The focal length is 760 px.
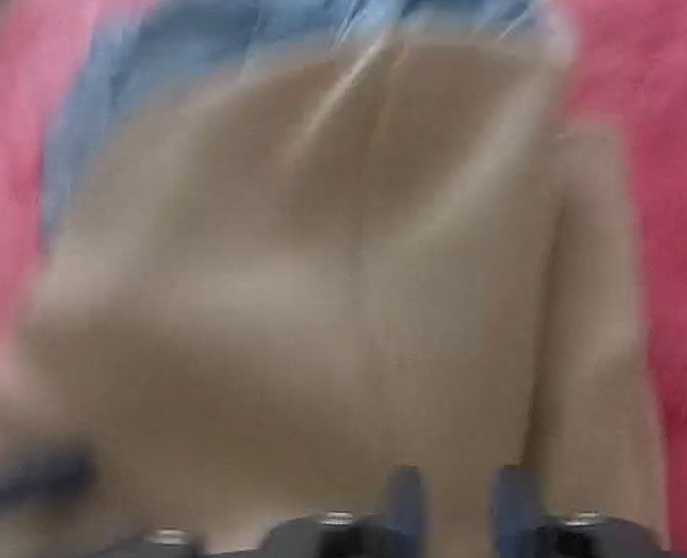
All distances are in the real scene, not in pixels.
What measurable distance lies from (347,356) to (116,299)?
0.258 ft

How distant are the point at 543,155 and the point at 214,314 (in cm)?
10.2

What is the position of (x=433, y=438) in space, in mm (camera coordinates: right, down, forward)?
(21, 38, 181)

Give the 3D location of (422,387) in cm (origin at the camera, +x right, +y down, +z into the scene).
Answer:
(1.9, 2.6, 18.5)

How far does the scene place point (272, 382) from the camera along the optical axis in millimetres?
202

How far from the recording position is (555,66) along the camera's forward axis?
0.224 metres

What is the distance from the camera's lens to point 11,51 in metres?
0.579

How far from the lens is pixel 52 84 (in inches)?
19.72

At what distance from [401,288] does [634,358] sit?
63mm

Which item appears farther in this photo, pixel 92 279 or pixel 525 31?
pixel 525 31

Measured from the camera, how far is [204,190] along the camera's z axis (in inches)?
9.40

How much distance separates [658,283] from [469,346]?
0.084 metres

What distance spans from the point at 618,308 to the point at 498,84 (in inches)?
3.13

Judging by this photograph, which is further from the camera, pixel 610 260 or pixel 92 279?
pixel 92 279

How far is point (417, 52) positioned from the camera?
0.231m

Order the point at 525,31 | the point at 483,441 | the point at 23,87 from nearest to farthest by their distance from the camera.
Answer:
the point at 483,441, the point at 525,31, the point at 23,87

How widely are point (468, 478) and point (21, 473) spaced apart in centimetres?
13.2

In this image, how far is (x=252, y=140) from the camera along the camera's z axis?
0.239 meters

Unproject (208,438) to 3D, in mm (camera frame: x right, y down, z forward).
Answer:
(-38, 44, 209)

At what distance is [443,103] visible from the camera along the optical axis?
0.225 meters

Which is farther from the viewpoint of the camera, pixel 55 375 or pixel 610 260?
pixel 55 375

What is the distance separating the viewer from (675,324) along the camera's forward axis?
0.220 m

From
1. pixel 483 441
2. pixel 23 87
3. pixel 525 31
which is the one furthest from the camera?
pixel 23 87
